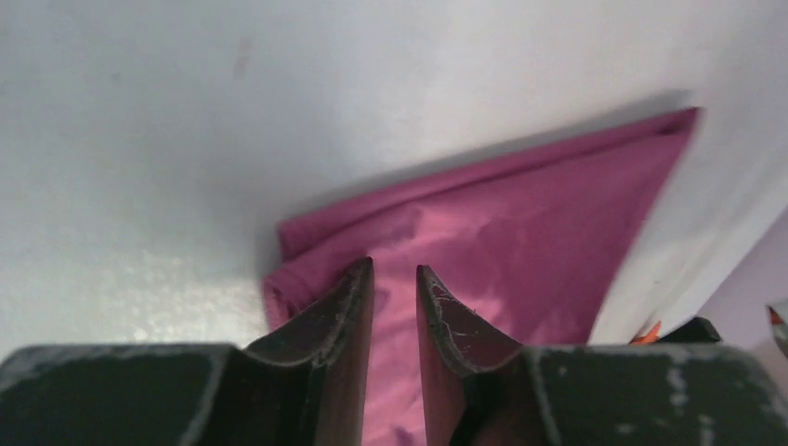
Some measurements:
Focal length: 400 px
Is the fabric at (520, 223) less than 1 inch from where the fingers end? -> nope
